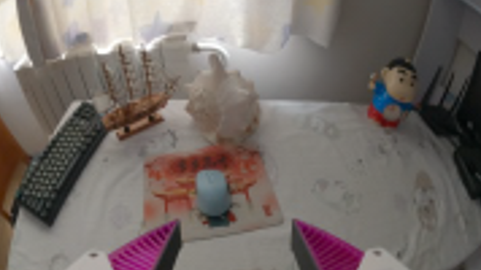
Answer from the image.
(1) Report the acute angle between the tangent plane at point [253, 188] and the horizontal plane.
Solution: Around 1°
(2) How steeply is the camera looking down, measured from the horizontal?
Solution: Around 46°
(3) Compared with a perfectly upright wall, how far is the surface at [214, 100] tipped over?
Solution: Around 32°
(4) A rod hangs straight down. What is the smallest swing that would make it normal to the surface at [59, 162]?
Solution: Around 5°
